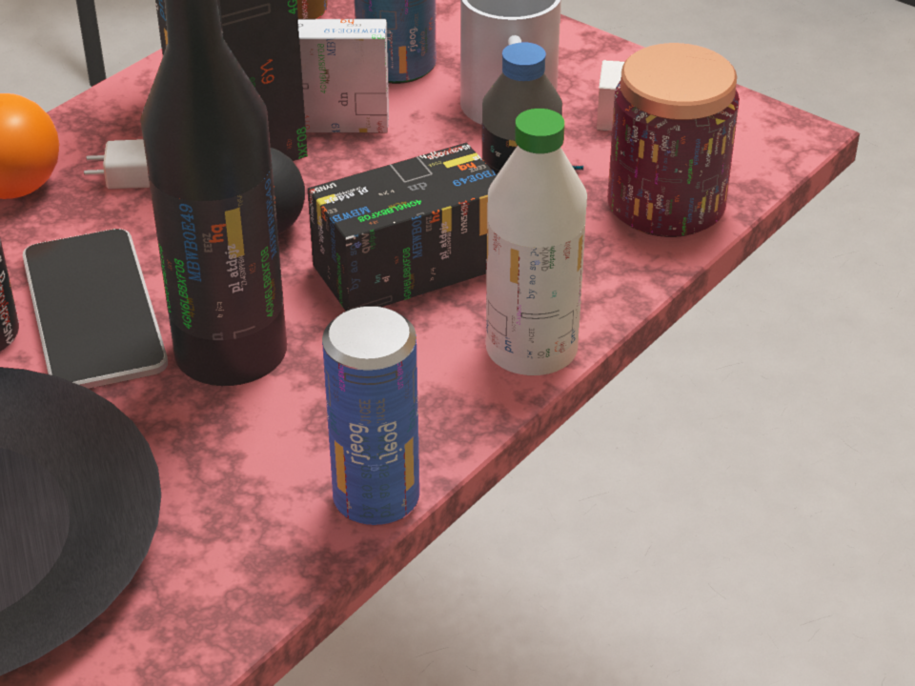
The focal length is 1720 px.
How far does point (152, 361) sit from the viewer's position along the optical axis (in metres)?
1.13

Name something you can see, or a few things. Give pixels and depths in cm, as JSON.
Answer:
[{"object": "charger", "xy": [122, 165], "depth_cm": 128.0}, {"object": "can", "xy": [373, 414], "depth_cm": 96.9}]

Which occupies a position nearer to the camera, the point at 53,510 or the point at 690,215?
the point at 53,510

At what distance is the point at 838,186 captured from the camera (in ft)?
8.38

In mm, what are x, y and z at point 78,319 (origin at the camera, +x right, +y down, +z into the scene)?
(-258, -16, 1167)

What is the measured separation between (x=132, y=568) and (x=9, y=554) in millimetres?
83

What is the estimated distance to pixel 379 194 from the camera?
1.17m

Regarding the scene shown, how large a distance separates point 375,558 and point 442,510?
62 millimetres

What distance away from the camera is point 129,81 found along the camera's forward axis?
4.626 ft

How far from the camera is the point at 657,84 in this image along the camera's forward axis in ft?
3.90

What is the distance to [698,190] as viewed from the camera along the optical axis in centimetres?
121.9

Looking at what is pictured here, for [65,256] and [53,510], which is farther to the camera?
[65,256]

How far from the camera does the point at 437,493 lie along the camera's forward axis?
3.460 feet

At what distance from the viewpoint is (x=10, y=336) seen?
1.15 m

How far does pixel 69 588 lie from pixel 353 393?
0.656 feet

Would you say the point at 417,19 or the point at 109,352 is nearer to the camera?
the point at 109,352

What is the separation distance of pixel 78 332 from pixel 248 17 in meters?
0.26

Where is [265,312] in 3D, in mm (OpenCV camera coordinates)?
(-124, -19, 1105)
